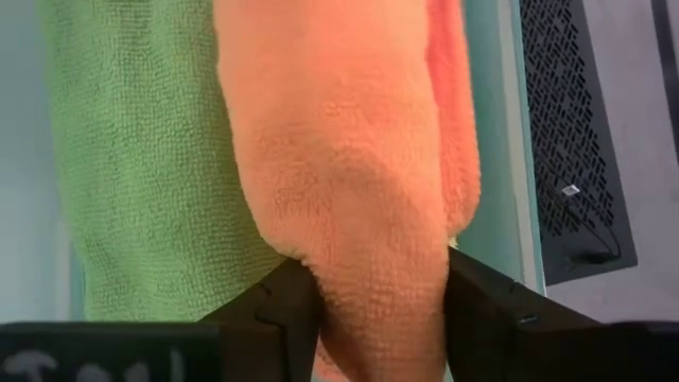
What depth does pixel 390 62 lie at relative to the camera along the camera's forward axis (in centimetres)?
9.2

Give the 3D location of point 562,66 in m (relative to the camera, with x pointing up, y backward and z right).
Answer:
(0.194, -0.525, 0.342)

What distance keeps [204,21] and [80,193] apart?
84 mm

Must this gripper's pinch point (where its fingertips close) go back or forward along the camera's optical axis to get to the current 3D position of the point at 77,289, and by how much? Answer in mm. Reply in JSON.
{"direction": "forward", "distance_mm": 38}

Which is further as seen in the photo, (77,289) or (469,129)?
(77,289)

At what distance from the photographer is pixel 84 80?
13.0 cm

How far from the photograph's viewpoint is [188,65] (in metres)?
0.126

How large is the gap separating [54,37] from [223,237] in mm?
99

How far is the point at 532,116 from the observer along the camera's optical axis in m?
0.509

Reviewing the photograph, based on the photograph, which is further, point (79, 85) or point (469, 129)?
point (79, 85)

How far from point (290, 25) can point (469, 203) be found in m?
0.074

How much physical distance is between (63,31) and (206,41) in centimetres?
5.5

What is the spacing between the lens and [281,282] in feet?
0.242

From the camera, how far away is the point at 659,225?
1.243 metres

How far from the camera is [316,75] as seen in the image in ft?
0.299

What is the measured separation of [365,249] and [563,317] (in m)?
0.043

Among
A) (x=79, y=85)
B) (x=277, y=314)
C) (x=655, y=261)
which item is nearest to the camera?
(x=277, y=314)

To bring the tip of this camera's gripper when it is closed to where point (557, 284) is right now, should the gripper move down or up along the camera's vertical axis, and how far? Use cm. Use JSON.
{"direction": "down", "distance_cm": 11.5}

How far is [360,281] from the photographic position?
86mm

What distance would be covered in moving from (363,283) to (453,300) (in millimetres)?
23

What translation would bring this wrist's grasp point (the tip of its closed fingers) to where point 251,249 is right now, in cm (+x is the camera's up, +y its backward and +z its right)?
(-0.2, -1.6, -4.3)

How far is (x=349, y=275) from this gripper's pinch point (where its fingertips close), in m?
0.024

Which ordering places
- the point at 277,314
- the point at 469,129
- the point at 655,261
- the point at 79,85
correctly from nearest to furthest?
the point at 277,314, the point at 469,129, the point at 79,85, the point at 655,261

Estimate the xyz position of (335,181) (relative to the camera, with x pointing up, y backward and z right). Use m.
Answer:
(0.003, -0.089, -0.001)

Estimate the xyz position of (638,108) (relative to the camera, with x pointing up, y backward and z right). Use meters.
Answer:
(0.315, -1.285, 1.122)

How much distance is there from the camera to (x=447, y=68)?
0.356ft

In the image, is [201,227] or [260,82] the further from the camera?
[201,227]
